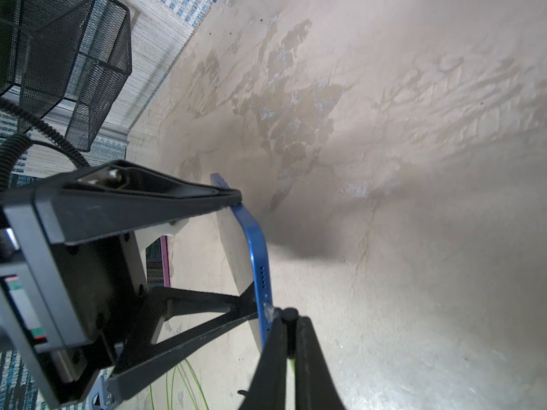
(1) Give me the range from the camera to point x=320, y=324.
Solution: Looks like 17.2 centimetres.
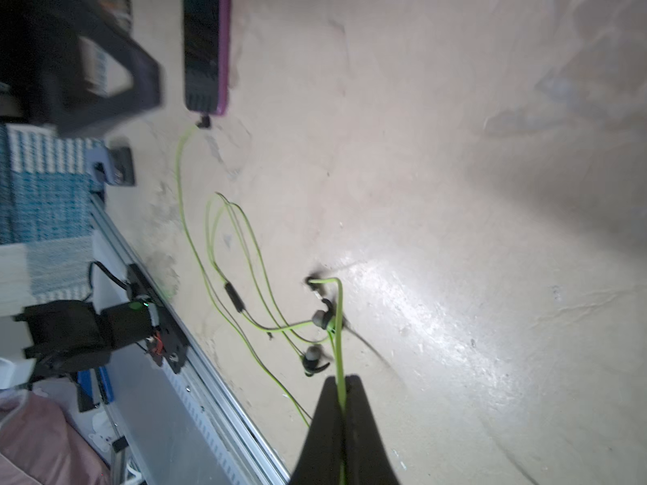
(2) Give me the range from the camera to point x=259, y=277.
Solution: Looks like 29.1 centimetres.
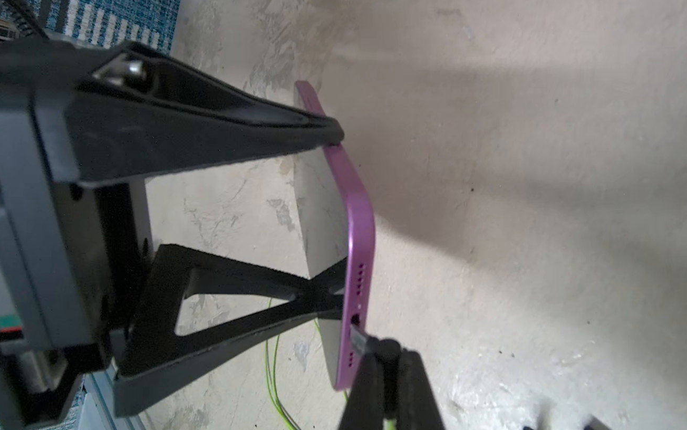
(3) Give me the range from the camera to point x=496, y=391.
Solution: Looks like 16.0 centimetres.
